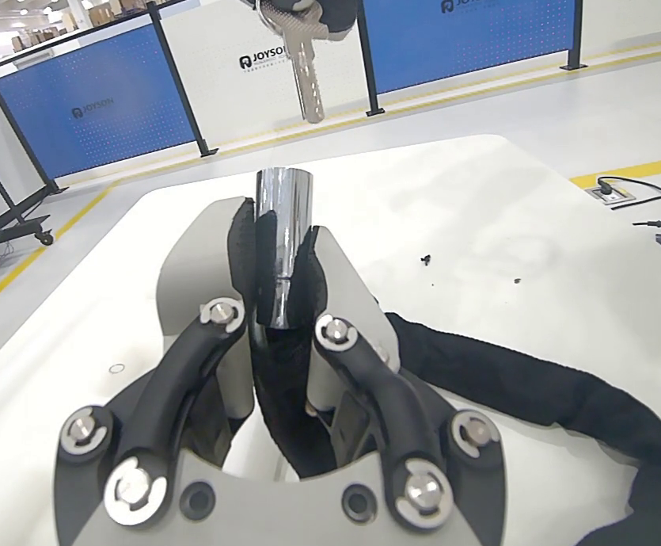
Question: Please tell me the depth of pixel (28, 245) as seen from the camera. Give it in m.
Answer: 2.21

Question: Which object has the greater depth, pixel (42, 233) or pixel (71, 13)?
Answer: pixel (71, 13)

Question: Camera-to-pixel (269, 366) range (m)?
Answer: 0.11

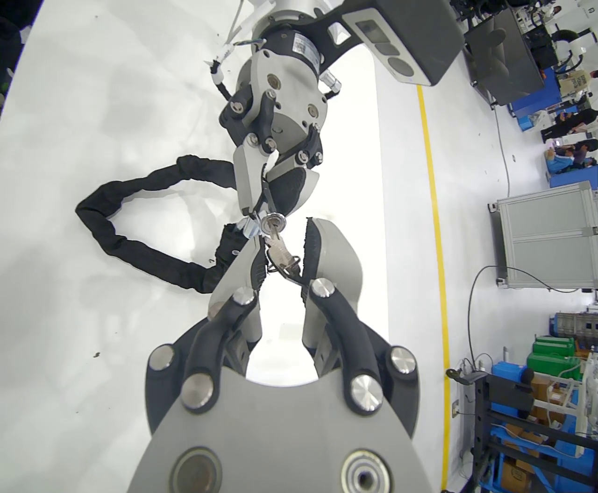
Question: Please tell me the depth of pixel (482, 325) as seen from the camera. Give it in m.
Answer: 2.04

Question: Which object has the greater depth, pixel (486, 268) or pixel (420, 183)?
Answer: pixel (486, 268)

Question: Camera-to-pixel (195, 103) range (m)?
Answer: 0.32

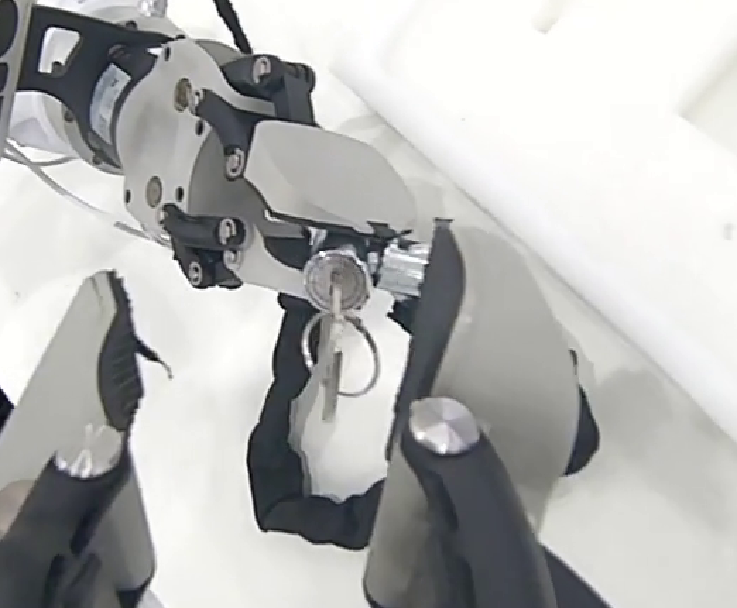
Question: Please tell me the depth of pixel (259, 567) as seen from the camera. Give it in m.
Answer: 0.39

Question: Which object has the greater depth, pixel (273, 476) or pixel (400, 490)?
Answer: pixel (273, 476)

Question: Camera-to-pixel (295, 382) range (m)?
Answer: 0.36

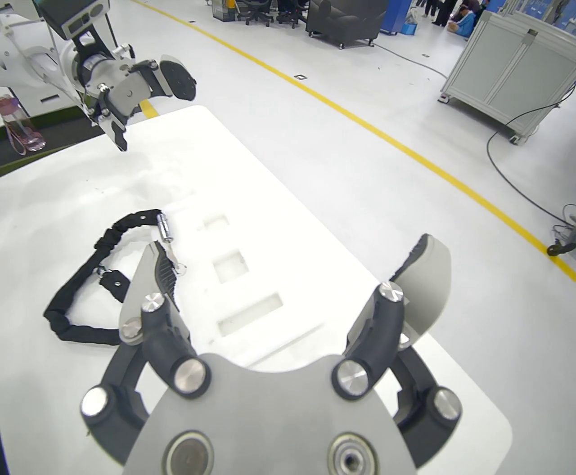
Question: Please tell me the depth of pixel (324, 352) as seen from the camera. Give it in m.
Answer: 0.31

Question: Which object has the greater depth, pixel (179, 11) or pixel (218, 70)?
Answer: pixel (179, 11)

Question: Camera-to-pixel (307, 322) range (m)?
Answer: 0.31

